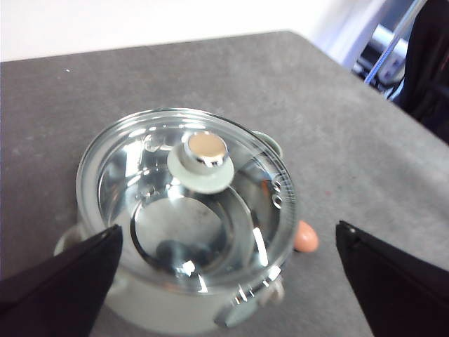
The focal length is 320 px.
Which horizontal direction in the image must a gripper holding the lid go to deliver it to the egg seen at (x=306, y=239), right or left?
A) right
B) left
A)
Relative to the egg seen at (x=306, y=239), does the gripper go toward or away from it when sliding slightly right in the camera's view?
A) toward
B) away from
A)
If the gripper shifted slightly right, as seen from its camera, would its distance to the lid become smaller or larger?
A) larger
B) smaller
A)
